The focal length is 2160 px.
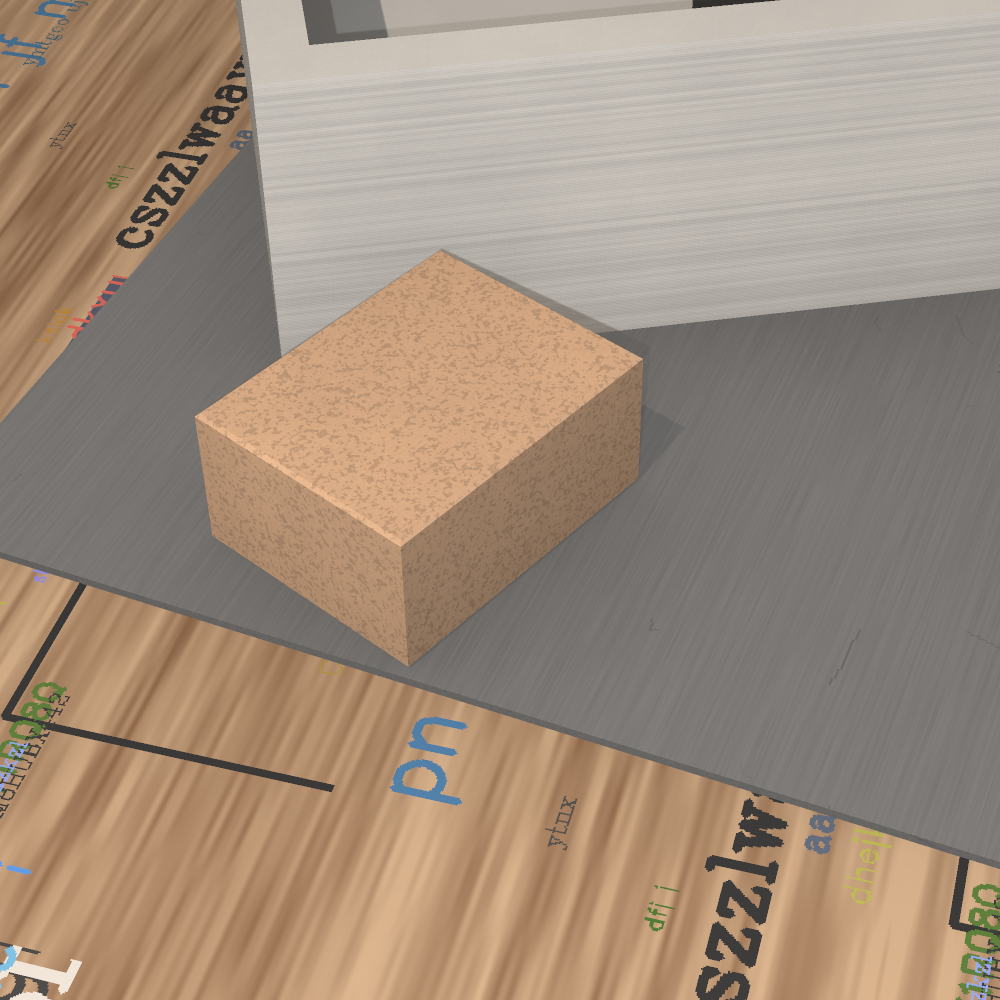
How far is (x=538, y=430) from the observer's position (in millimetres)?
422

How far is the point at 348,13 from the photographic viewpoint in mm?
596

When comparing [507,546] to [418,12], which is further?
[418,12]

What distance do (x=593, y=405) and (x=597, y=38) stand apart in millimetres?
79

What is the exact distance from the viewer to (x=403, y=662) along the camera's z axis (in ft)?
1.390

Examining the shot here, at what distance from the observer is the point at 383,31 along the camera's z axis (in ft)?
1.932

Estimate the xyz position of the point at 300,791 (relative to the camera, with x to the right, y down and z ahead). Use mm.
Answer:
(-37, 55, 405)

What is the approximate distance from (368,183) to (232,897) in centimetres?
15.8

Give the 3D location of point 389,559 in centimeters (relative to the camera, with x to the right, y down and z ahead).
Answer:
(-2.1, 1.1, 40.6)

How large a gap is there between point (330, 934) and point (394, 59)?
179 millimetres

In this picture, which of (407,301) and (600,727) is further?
(407,301)

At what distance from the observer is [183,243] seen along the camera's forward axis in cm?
52.6

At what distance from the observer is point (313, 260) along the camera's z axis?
472 millimetres

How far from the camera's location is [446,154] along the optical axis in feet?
1.504

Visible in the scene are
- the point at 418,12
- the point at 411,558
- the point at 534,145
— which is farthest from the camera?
the point at 418,12

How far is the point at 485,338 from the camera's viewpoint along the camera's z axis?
0.443 m

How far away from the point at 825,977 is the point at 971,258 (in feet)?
0.640
